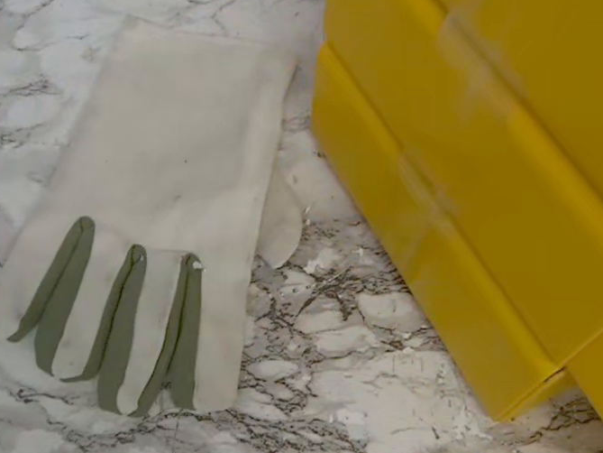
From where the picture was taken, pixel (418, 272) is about 332 millimeters away.
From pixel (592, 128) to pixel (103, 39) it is 355 millimeters.
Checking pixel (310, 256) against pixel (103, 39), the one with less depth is pixel (310, 256).
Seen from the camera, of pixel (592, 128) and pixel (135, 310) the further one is pixel (135, 310).
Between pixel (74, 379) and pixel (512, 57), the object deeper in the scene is pixel (74, 379).
